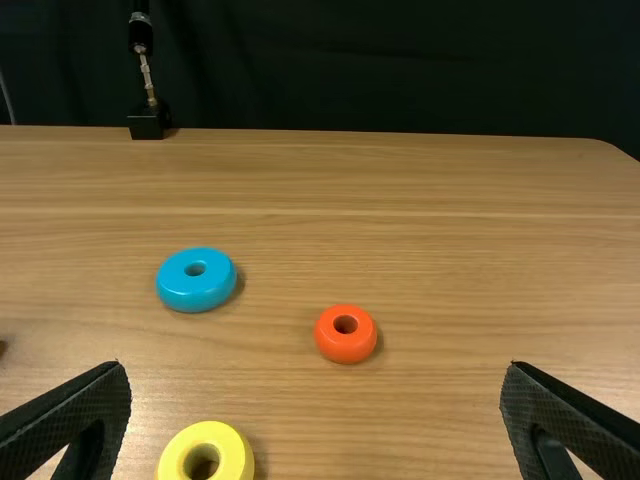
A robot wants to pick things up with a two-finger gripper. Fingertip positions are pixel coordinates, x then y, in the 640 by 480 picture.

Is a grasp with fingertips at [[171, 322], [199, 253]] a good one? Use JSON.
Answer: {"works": true}

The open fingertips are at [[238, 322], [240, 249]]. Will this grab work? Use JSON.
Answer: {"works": false, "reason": "slips"}

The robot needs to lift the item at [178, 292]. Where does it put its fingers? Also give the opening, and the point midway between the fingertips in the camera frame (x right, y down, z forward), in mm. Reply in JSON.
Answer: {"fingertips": [[144, 297], [249, 274]], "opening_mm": 84, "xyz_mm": [-94, 36, 316]}

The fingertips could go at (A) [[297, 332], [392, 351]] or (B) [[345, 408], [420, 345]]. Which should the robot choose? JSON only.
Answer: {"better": "A", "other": "misses"}

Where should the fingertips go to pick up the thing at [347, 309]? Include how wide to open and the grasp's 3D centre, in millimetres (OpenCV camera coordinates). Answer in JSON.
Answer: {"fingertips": [[299, 335], [389, 347]], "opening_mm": 64, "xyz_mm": [22, 71, 275]}

